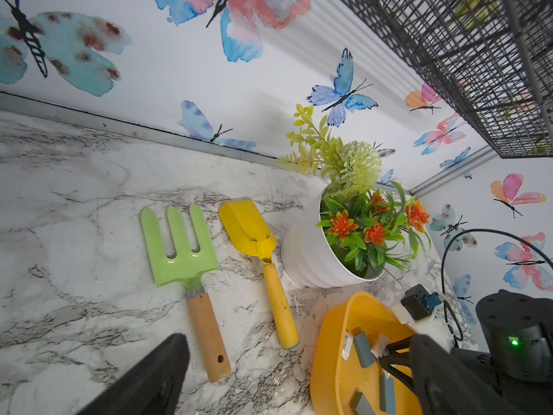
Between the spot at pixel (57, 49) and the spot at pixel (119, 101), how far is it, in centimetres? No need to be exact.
Roughly 7 centimetres.

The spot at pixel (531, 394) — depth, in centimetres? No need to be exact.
Roughly 18 centimetres.

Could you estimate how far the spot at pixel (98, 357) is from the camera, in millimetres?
Roughly 217 millimetres.

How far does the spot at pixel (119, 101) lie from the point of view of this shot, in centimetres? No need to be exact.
Roughly 32 centimetres.

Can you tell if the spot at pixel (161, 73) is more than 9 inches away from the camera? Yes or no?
Yes.

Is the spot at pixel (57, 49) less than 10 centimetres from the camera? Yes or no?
No.

